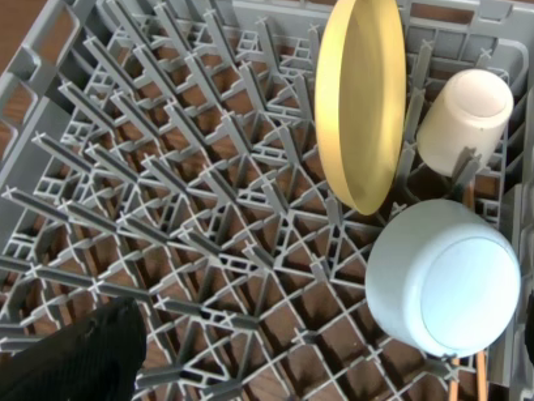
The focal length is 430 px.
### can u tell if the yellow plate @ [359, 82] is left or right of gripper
Hmm, right.

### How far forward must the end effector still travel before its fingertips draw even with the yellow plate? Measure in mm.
296 mm more.

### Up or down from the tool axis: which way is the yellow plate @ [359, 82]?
Shift down.

